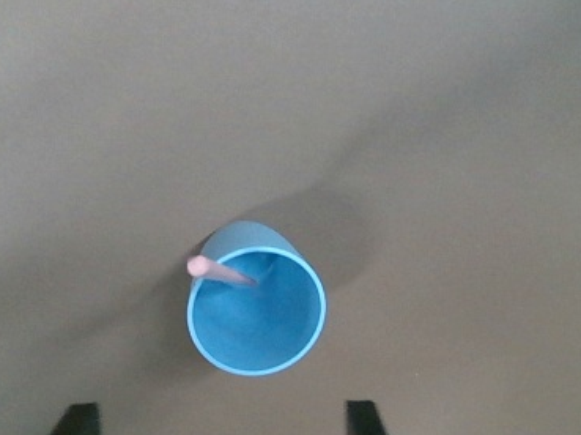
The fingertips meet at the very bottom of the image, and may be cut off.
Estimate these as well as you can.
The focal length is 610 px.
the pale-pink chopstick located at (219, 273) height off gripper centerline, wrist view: Up: 0.001m.
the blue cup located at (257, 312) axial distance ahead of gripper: 0.247m.
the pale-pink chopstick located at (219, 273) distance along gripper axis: 0.169m.
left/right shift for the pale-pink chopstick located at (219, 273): Left: 0.011m.
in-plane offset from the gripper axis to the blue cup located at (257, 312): Right: 0.009m, down: 0.045m.
